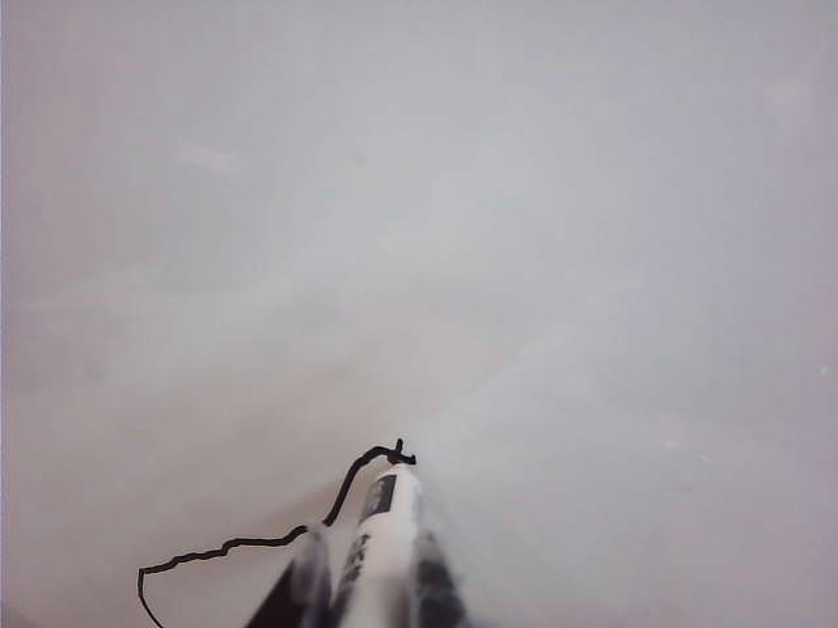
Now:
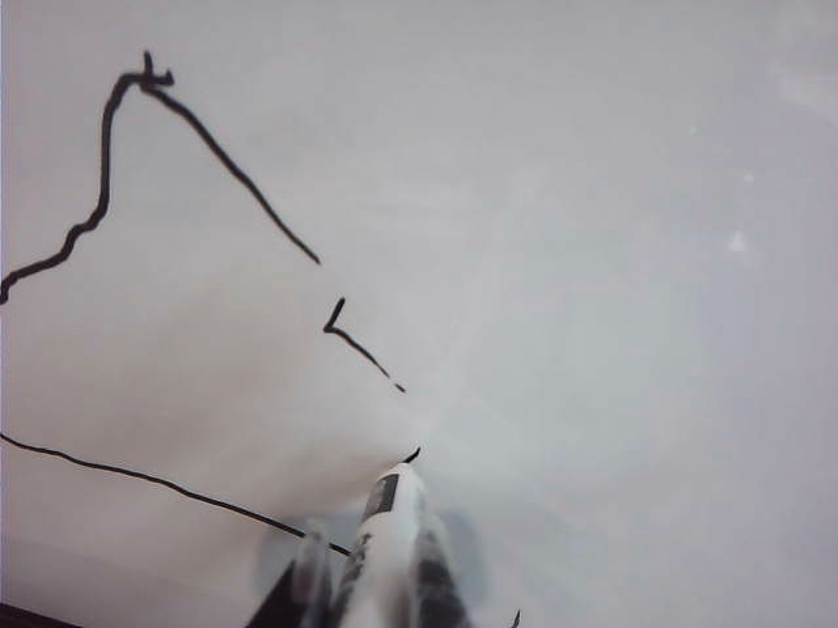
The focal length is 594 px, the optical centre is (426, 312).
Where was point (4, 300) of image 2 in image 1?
[221, 554]
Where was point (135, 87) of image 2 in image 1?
[381, 453]
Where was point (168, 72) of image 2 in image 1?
[410, 451]
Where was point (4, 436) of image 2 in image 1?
out of view
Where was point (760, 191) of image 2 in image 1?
out of view
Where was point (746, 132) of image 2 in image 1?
out of view
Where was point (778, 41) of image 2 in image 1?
out of view
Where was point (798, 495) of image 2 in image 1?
out of view
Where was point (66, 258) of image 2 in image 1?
[284, 543]
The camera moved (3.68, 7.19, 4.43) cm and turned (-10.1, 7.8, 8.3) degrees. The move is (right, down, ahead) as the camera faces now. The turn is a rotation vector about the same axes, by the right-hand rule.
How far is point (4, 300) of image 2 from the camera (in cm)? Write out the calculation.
Match in image 1: (221, 554)
Lens distortion: small
Without the rotation = (221, 554) rotated by (10.1, -7.8, -8.3) degrees = (171, 480)
Shift in y = 480 - 300 = 180 px
Pixels from centre = 480 - 312 = 168 px
Depth = (focal length * move down - pixels from centre * move ahead) / shift = (594 * 7.19 - 168 * 4.43) / 180 = (4270.86 - 744.24) / 180 = 3526.62 / 180 = 19.6 cm
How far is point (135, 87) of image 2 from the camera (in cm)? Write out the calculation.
Match in image 1: (381, 453)
Lens distortion: small
Without the rotation = (381, 453) rotated by (10.1, -7.8, -8.3) degrees = (314, 358)
Shift in y = 358 - 87 = 271 px
Pixels from centre = 358 - 312 = 46 px
Depth = (focal length * move down - pixels from centre * move ahead) / shift = (594 * 7.19 - 46 * 4.43) / 271 = (4270.86 - 203.78) / 271 = 4067.08 / 271 = 15.0 cm
